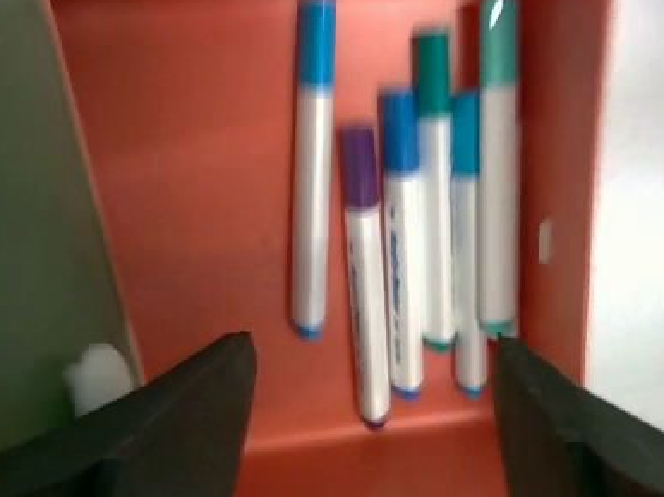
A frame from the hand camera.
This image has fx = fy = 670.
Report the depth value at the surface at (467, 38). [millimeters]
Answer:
Somewhere near 234mm.
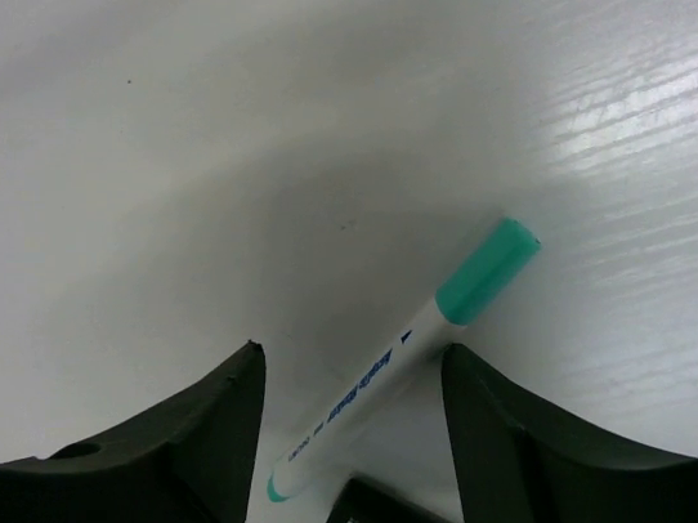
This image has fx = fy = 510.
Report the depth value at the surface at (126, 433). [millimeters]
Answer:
Somewhere near 82mm.
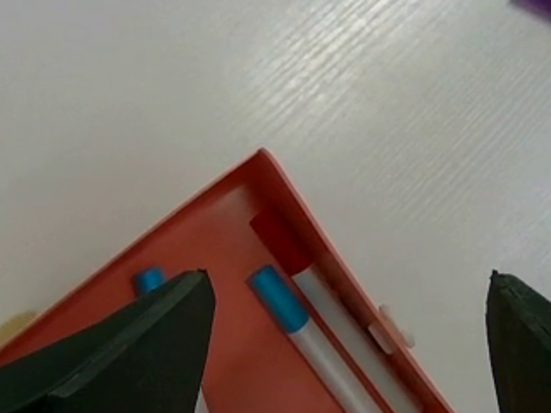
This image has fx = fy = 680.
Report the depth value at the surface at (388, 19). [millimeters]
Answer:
Somewhere near 367mm.
